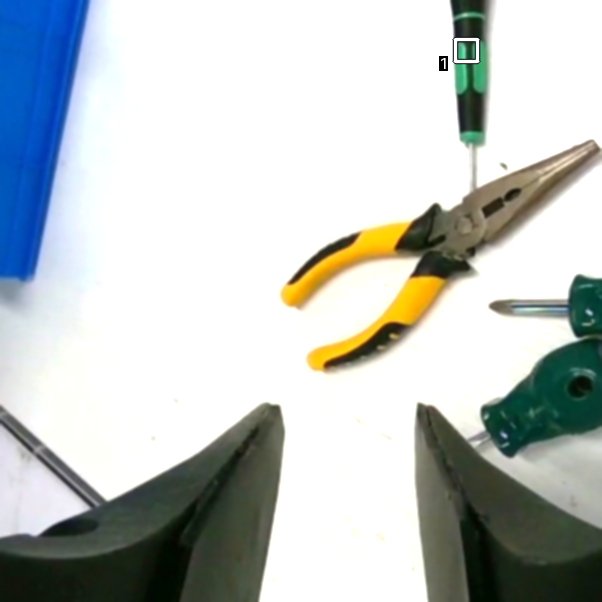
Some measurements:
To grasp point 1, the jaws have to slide right.
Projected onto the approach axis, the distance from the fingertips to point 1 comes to 17.9cm.
